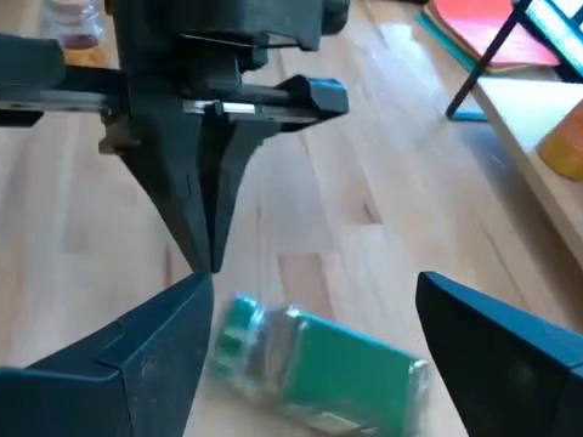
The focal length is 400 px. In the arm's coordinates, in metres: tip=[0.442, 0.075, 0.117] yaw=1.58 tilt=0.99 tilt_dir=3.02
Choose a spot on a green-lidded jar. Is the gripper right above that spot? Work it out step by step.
Green-lidded jar: at (312, 369)
Spot straight below the gripper: (264, 370)
Gap right in the image ≈ 0.021 m
Gap up in the image ≈ 0.000 m
Image right, in the arm's axes = (cos(yaw), sin(yaw)) = (cos(1.58), sin(1.58)) = (-0.009, 1.000)
Image up, in the arm's axes = (-sin(yaw), cos(yaw)) = (-1.000, -0.009)
Move = gap right × image right + gap up × image up = 0.021 × (-0.009, 1.000) + 0.000 × (-1.000, -0.009) = (0.000, 0.021) m
Target = tip + move = (0.442, 0.075) + (0.000, 0.021) = (0.442, 0.096) m
Length of the move = √(0.000² + 0.021²) = 0.021 m
Lined up (within 0.02 m)? 0.021 ≥ 0.02, so no
